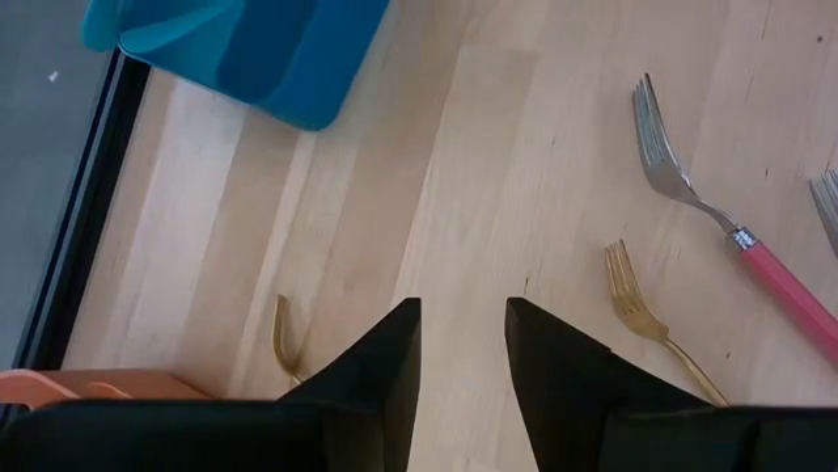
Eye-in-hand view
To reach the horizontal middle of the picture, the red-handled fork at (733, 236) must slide left.
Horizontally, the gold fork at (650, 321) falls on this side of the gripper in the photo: right
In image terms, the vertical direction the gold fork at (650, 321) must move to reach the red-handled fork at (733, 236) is up.
